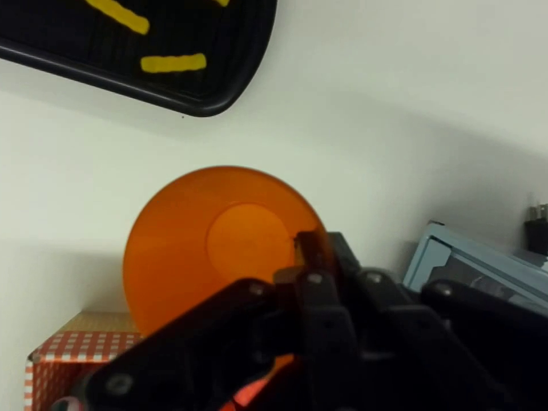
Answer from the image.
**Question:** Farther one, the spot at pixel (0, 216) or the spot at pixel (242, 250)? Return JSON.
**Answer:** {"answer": "spot at pixel (0, 216)"}

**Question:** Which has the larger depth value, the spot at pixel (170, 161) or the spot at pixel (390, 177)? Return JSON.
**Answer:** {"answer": "spot at pixel (390, 177)"}

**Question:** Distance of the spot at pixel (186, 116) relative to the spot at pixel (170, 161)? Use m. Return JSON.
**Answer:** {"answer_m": 0.042}

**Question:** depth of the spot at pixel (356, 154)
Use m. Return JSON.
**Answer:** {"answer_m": 0.419}

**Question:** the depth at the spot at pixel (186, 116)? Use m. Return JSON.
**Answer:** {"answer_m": 0.363}

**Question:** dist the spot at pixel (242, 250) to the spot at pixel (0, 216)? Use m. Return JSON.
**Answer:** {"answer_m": 0.260}

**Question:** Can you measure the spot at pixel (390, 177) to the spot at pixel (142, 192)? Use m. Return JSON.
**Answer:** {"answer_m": 0.246}

